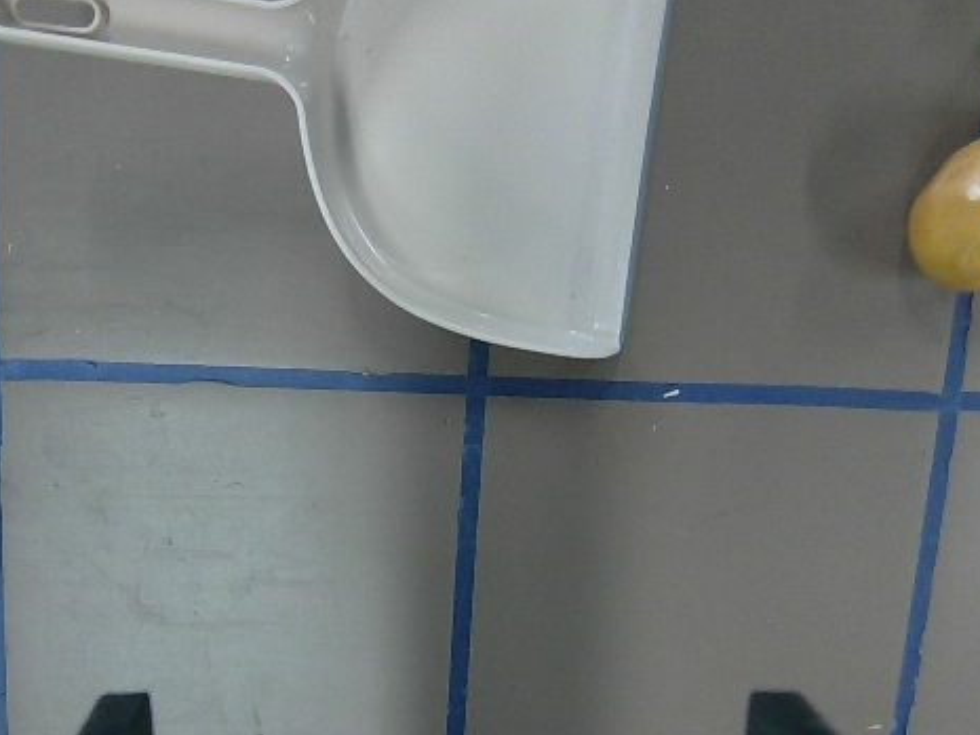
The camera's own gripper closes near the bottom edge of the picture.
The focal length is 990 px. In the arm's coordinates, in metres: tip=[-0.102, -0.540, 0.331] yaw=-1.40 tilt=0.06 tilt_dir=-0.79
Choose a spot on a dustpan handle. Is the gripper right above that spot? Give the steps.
Dustpan handle: at (47, 3)
Going straight down, the gripper lands at: (385, 426)
Gap right in the image ≈ -0.131 m
Gap up in the image ≈ 0.179 m
Image right, in the arm's axes = (cos(yaw), sin(yaw)) = (cos(-1.40), sin(-1.40)) = (0.170, -0.985)
Image up, in the arm's axes = (-sin(yaw), cos(yaw)) = (0.985, 0.170)
Move = gap right * image right + gap up * image up = -0.131 * (0.170, -0.985) + 0.179 * (0.985, 0.170) = (0.154, 0.159) m
Goal = tip + move = (-0.102, -0.540) + (0.154, 0.159) = (0.052, -0.381) m
Distance to move = sqrt(0.154^2 + 0.159^2) = 0.221 m
Lined up (within 0.02 m)? 0.221 >= 0.02, so no
